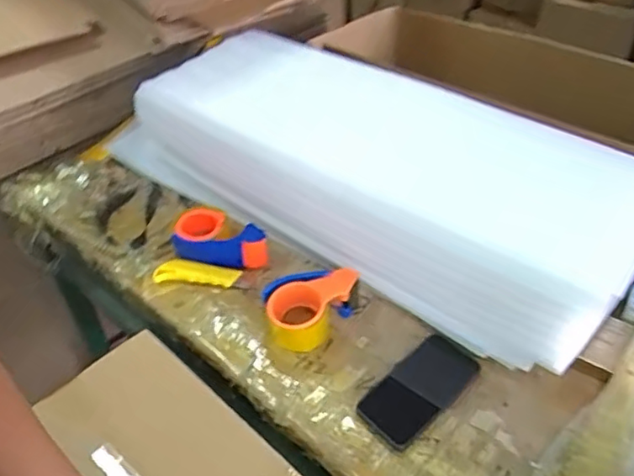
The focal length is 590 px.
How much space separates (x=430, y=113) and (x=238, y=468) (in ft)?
1.84

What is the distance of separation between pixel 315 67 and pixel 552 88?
1.748 ft

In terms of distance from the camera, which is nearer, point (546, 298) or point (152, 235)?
point (546, 298)

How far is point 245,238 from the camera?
0.88 m

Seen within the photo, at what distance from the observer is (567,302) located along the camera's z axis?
644 millimetres

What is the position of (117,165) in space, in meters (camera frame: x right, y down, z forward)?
(-0.372, -0.135, 1.076)

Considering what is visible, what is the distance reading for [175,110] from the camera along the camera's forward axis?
3.065 feet

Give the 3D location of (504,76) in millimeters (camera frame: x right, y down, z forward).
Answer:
(404, -349, 1266)

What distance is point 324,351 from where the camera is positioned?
807mm

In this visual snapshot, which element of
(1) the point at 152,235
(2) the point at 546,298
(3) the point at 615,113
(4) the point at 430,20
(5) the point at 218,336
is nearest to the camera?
(2) the point at 546,298

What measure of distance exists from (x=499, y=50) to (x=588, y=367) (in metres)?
0.72

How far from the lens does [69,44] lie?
115.8 centimetres

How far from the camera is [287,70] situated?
101.5 centimetres

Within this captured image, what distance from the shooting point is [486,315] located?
73.4 centimetres

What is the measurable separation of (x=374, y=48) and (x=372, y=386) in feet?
3.08

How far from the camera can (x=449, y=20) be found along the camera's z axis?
1.24 m

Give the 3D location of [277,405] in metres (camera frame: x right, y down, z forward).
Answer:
(-0.051, 0.212, 0.758)

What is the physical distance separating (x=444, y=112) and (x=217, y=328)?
0.46 m

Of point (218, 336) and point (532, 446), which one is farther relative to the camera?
point (218, 336)

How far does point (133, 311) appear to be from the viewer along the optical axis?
1005mm

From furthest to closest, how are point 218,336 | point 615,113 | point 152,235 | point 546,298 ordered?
1. point 615,113
2. point 152,235
3. point 218,336
4. point 546,298

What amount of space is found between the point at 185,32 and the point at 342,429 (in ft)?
2.53
